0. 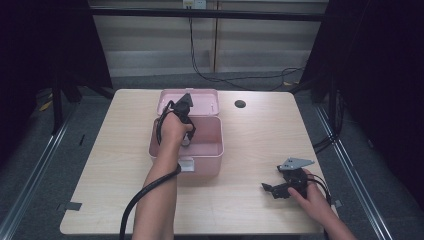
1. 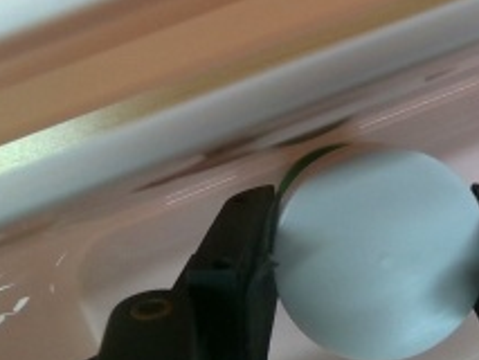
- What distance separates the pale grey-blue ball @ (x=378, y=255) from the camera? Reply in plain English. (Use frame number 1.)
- Depth: 3.4 in.
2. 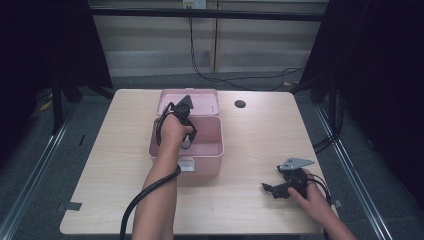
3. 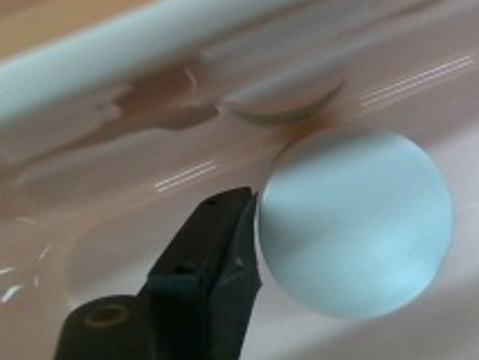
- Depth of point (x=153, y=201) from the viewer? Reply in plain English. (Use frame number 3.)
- 6.1 in.
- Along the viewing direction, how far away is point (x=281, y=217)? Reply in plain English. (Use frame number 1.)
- Estimated at 3.5 in.
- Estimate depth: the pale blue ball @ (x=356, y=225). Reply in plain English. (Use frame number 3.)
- Approximately 3.5 in.
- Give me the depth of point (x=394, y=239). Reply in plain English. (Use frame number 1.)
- About 3.4 in from the camera.
